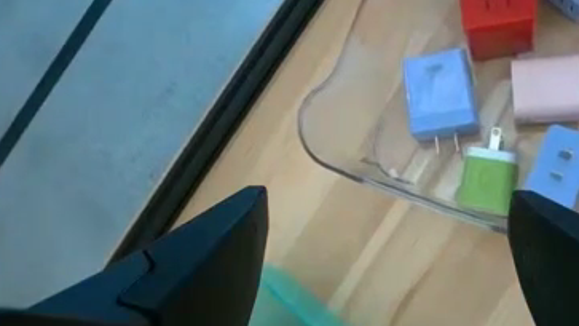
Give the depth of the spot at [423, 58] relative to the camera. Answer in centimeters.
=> 35.1 cm
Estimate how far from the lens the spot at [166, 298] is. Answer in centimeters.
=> 6.5 cm
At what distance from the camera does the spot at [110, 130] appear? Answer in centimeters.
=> 163.2 cm
